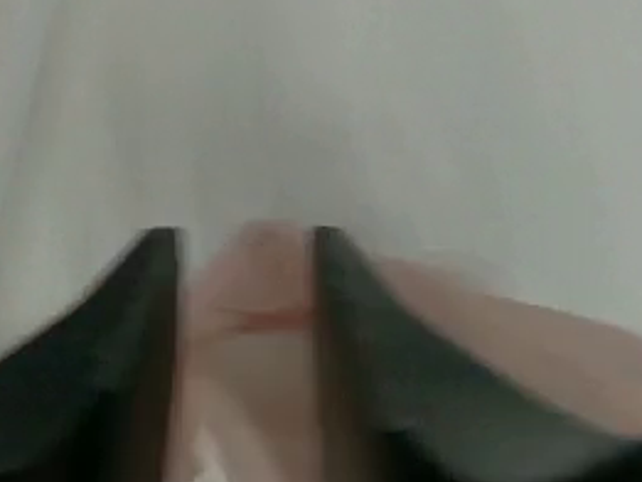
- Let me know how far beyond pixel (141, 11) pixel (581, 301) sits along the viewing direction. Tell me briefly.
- It's 15.0 centimeters deeper.
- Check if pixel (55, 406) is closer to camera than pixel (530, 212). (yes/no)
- Yes.
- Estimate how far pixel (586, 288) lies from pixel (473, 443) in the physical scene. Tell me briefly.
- My estimate is 57.0 centimeters.
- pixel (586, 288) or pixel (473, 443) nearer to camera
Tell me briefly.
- Pixel (473, 443) is nearer the lens.
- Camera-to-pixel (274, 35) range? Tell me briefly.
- Close to 51.0 centimeters.
